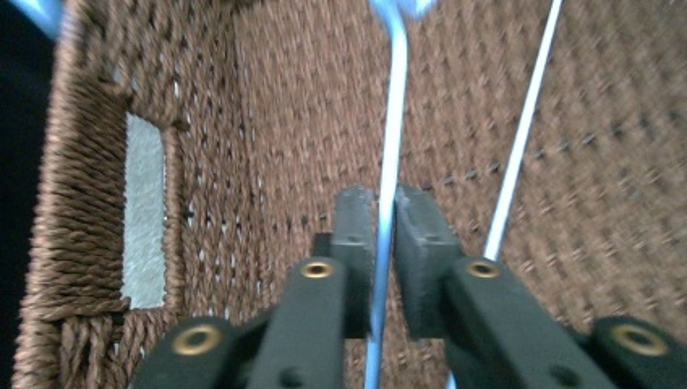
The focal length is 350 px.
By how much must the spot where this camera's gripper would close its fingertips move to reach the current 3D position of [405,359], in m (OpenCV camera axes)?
(0.021, 0.074, 0.060)

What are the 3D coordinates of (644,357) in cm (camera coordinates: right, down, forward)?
(4.3, 2.4, 5.1)

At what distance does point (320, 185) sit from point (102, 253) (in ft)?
0.39

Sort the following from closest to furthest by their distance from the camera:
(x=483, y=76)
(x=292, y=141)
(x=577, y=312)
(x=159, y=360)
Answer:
(x=159, y=360), (x=577, y=312), (x=483, y=76), (x=292, y=141)

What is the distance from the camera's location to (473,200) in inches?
7.24

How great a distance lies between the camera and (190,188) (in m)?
0.17

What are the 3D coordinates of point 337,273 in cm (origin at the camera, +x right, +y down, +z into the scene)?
(-0.1, 1.6, 7.0)

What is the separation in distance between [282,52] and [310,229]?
12.8 cm

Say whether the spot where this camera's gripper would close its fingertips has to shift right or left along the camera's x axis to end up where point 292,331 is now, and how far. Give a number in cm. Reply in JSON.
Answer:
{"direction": "left", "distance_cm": 1.8}

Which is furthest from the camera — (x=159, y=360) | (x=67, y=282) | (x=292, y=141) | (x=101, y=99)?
(x=292, y=141)

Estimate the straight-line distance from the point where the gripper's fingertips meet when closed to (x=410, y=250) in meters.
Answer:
0.03

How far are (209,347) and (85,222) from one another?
0.09 metres

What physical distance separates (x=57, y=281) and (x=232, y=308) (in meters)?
0.09

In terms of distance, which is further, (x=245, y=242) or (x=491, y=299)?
(x=245, y=242)

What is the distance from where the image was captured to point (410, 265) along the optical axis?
3.18 inches

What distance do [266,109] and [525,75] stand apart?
0.521 feet

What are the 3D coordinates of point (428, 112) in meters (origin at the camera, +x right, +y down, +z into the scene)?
(0.049, -0.048, 0.205)

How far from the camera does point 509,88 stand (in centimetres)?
19.4

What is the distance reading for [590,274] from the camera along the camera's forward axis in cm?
16.0

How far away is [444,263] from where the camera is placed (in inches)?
2.96

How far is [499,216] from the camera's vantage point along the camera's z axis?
0.584 feet

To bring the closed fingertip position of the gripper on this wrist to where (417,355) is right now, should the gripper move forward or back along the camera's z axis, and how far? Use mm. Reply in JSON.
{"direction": "forward", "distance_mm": 58}

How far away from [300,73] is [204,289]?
15.1 cm

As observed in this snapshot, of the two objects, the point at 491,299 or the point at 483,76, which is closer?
the point at 491,299

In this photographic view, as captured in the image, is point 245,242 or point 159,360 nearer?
point 159,360

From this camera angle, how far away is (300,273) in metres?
0.07

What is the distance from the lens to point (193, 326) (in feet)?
0.20
